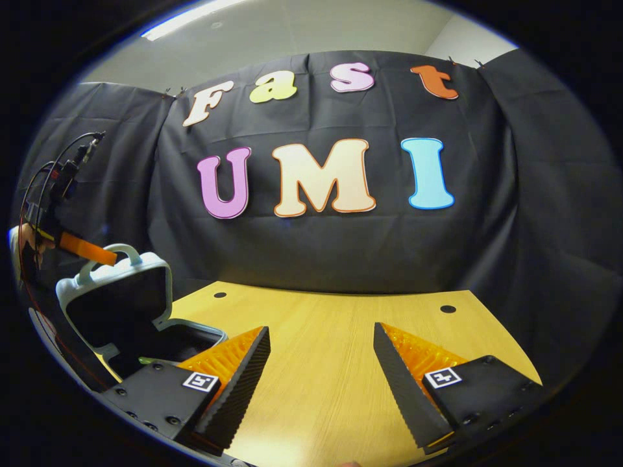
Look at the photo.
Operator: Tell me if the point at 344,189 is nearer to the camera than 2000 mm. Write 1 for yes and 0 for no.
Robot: 1
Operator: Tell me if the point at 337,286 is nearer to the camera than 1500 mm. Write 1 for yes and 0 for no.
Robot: 1
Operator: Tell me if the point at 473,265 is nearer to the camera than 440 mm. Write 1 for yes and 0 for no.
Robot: 0
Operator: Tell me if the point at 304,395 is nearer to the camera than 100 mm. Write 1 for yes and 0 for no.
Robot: 0
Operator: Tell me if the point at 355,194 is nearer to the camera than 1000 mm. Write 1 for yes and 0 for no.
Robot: 1
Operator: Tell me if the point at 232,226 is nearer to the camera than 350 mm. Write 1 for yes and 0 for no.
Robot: 0
